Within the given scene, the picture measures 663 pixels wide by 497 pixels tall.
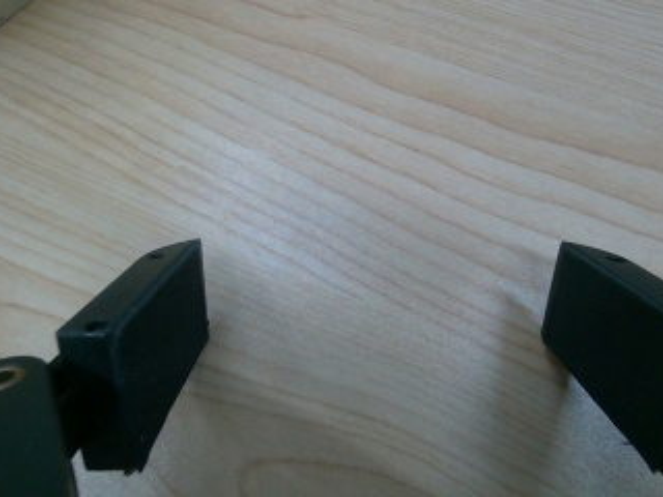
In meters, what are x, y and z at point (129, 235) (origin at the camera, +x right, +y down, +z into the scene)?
(-0.052, -0.003, 0.115)

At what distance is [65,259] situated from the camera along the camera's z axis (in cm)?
11.2

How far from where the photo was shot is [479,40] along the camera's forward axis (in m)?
0.15

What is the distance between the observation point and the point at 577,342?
0.08 metres

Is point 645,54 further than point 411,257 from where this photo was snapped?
Yes

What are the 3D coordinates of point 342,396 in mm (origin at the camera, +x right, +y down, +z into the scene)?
(2, 32, 96)

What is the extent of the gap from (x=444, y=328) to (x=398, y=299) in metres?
0.01

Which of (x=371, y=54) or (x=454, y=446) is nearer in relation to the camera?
(x=454, y=446)

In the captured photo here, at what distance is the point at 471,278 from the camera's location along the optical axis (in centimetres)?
10.9

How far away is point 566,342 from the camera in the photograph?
0.09m

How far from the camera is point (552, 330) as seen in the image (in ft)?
0.32

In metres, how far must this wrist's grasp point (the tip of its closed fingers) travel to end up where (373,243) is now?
0.008

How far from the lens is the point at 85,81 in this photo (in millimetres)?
142

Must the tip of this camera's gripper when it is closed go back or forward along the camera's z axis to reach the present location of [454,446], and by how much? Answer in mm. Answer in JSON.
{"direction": "back", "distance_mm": 21}

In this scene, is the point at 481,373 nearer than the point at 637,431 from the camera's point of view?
No

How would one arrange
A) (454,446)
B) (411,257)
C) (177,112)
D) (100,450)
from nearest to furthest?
(100,450) < (454,446) < (411,257) < (177,112)

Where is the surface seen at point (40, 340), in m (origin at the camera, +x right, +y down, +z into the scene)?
(-0.066, 0.021, 0.102)

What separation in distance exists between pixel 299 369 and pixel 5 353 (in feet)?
0.22

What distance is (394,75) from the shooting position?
142 mm

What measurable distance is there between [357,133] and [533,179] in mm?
50

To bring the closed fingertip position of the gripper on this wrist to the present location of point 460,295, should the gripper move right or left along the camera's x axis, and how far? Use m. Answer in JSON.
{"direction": "right", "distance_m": 0.022}

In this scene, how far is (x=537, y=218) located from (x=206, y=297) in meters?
0.09

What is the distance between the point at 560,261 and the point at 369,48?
0.10 meters

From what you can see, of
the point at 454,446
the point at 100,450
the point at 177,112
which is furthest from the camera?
the point at 177,112

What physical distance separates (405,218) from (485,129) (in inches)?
1.58

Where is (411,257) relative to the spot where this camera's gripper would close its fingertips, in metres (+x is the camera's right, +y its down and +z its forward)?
(0.011, -0.004, -0.001)

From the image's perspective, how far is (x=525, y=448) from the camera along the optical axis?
91 millimetres
